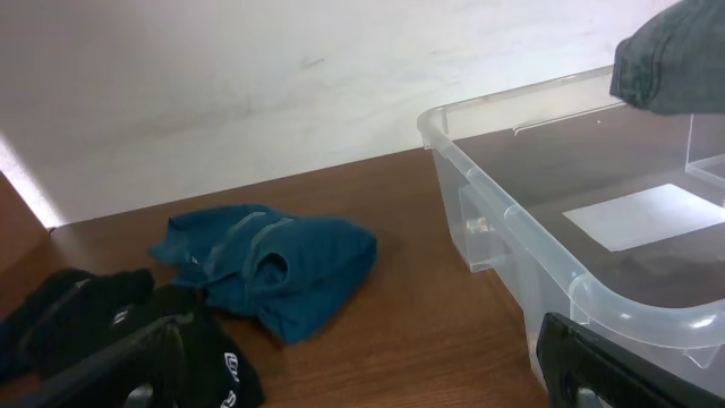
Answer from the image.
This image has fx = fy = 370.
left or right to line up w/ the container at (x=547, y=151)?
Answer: right
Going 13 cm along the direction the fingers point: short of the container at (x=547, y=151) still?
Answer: Yes
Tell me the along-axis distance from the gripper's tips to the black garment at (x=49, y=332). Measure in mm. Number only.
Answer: 187
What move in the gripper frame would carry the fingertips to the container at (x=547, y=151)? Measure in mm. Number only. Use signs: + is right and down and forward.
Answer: [189, 44, 292]
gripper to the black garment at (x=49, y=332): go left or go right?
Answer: left
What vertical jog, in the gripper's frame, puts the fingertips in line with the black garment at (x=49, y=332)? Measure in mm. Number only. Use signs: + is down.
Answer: 190
